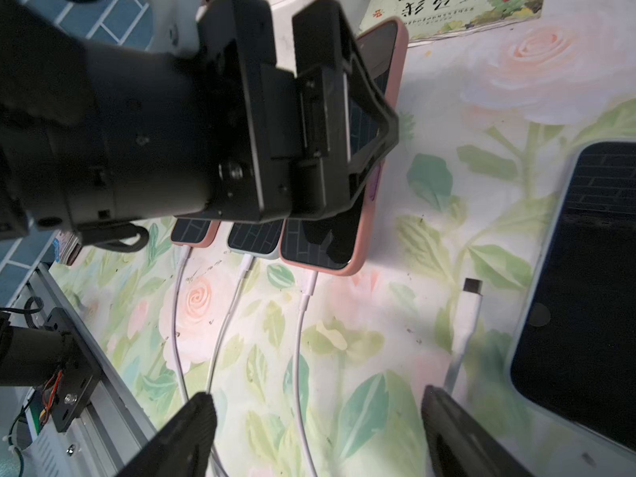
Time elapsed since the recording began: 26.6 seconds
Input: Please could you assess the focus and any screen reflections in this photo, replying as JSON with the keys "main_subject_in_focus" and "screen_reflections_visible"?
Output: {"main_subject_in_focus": true, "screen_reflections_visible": true}
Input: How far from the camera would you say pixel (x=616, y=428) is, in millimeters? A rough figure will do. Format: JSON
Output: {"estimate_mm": 120}
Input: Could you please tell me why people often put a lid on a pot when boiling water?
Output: A lid keeps the heat in, so the water boils faster.
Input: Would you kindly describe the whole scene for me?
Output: A black robot arm with a gripper reaches over a table covered in a floral pattern, where several devices with dark screens are lying. White cables run across the surface, and some of them lead to the devices. The dark tips of another gripper show at the bottom edge of the photo.
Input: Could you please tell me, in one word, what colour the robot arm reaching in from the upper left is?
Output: Black
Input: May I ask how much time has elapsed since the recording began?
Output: 26.6 seconds
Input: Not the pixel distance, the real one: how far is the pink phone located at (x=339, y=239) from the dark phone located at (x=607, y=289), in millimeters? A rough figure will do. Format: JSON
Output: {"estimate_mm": 137}
